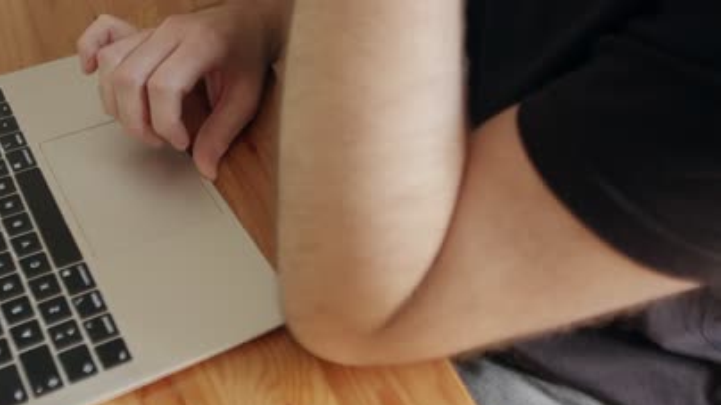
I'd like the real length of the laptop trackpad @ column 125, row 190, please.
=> 13.4 cm.
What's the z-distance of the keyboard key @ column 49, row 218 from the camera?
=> 88.8 cm.
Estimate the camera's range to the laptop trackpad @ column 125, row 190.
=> 91.3 cm.
